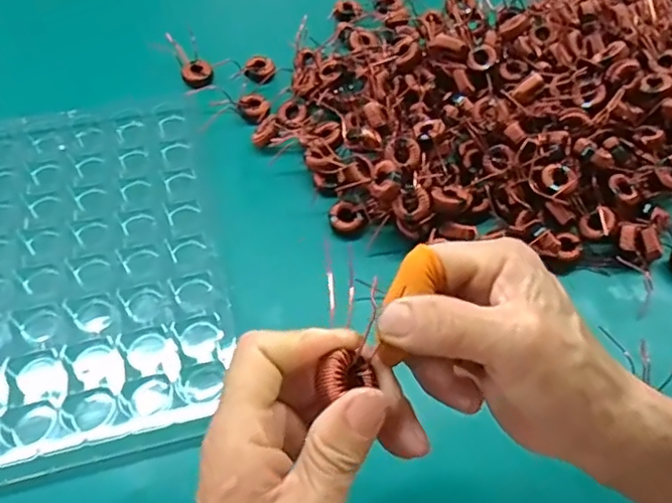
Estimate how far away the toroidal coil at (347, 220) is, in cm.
45.8
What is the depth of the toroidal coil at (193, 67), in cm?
54.9
